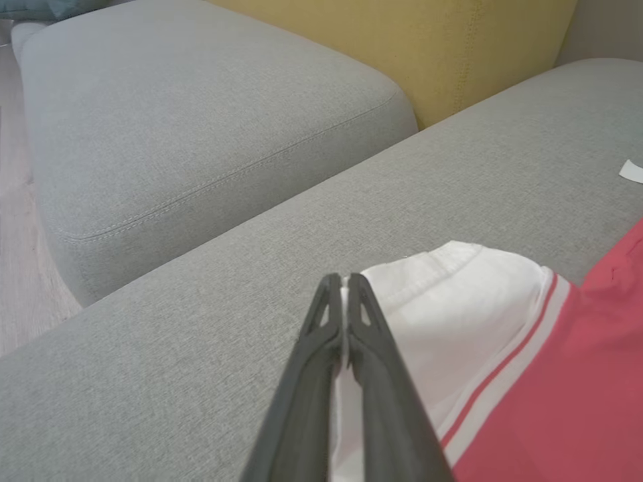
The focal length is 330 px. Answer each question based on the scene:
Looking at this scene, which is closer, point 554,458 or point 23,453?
point 554,458

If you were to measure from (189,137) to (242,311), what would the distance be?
0.977ft

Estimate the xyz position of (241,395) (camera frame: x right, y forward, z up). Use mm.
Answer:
(-46, 185, -89)

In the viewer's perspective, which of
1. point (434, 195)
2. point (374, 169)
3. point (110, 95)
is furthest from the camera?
point (110, 95)

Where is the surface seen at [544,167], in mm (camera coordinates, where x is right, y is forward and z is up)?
(201, 282, 67)

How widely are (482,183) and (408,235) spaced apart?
93 millimetres

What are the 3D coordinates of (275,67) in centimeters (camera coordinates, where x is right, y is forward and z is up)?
(-7.5, 55.2, 28.5)

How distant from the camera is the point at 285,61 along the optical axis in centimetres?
56.9

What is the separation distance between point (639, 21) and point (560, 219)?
0.562 meters

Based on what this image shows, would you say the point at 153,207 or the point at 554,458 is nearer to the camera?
the point at 554,458

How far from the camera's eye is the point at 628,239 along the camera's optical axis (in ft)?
0.674

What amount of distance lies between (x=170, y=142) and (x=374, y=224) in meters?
0.307

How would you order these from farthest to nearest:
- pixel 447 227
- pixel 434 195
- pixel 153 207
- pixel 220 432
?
pixel 153 207, pixel 434 195, pixel 447 227, pixel 220 432

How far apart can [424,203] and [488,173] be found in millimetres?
72

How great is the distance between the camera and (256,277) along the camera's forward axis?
0.249 m

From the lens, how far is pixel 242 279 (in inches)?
9.85

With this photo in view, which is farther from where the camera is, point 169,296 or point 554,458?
point 169,296

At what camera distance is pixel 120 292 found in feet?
0.930

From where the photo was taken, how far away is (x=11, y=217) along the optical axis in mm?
972

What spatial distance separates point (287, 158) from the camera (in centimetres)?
44.2

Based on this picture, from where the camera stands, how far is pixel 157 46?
676 mm

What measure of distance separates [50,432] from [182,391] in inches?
3.26

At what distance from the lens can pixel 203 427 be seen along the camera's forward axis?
17.6cm
